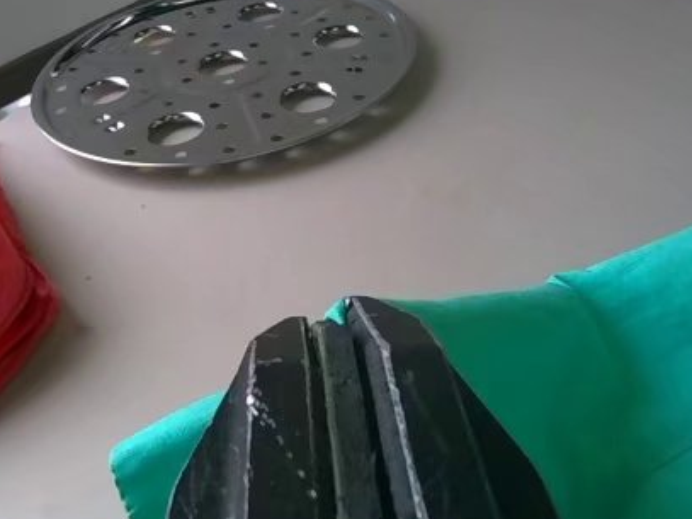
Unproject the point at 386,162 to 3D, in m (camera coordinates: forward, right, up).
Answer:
(0.289, 0.017, 0.041)

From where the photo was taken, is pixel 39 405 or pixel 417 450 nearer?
pixel 417 450

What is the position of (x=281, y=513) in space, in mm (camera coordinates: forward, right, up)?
(56, -5, -22)

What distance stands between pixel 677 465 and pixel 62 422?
0.563 feet

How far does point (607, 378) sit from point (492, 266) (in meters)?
0.084

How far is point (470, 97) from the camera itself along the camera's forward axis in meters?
0.321

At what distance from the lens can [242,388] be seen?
70 mm

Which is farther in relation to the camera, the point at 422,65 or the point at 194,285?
the point at 422,65

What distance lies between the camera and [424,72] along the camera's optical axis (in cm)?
34.3

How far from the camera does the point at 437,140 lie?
298 mm

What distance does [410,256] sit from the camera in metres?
0.245

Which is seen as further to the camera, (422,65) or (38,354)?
(422,65)

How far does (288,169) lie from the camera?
0.292 m

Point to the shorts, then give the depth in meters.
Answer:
(677, 455), 0.158 meters

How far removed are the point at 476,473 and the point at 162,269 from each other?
210 mm

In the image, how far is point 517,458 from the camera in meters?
0.065

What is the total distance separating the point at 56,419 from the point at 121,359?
2.9 centimetres

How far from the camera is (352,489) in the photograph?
2.42 inches
